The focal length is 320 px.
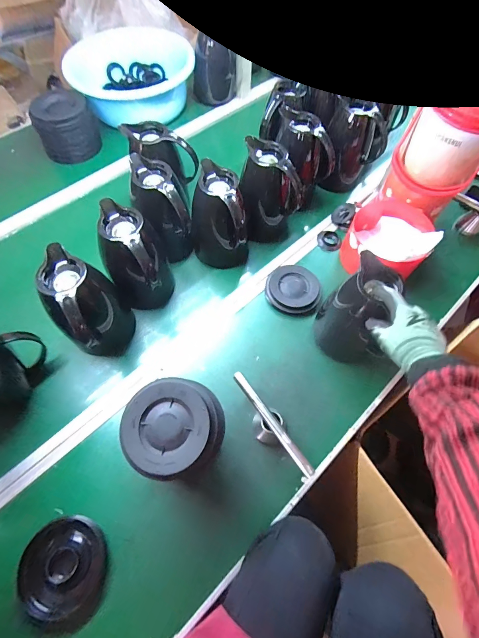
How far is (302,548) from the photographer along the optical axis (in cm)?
45.9

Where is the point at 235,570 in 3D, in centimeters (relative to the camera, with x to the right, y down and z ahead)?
(-0.6, 38.8, 48.8)

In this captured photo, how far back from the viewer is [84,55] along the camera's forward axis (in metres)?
0.93

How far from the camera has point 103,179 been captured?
83.7 cm

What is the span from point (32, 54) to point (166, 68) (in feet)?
4.21

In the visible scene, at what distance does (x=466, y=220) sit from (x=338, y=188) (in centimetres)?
32.7

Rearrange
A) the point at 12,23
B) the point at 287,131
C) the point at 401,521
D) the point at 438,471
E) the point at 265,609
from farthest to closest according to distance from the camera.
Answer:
the point at 12,23, the point at 287,131, the point at 401,521, the point at 265,609, the point at 438,471

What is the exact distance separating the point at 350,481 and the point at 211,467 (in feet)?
0.93

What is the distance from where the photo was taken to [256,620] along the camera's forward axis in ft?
1.38

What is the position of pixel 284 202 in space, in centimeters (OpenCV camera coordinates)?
(10.2, -26.4, 71.7)

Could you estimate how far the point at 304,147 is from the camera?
0.71 metres

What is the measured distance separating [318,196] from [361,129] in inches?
6.89

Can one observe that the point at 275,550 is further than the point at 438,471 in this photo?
Yes

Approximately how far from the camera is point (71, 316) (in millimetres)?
485

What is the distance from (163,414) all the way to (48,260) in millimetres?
317

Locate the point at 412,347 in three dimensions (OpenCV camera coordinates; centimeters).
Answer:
(22.2, 3.7, 40.6)

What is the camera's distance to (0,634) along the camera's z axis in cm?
45.3

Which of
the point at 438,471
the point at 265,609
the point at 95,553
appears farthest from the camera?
the point at 95,553

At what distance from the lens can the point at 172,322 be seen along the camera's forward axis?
2.278ft

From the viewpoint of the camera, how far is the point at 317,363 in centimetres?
65.0

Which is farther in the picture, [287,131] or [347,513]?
[287,131]

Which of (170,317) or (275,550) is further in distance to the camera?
(170,317)

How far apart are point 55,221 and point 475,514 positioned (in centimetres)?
94.7
